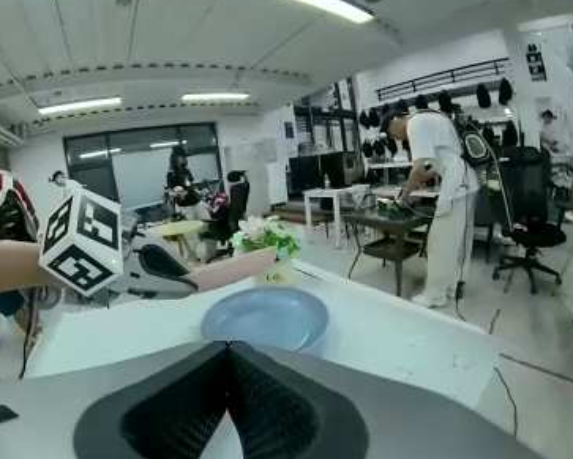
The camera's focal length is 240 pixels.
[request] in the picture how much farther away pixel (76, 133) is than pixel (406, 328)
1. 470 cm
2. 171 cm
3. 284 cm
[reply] 3
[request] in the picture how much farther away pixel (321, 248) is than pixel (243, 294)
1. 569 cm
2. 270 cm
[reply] 2
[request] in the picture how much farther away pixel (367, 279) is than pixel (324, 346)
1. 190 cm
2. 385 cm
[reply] 1
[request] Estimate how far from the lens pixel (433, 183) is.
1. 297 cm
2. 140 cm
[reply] 1
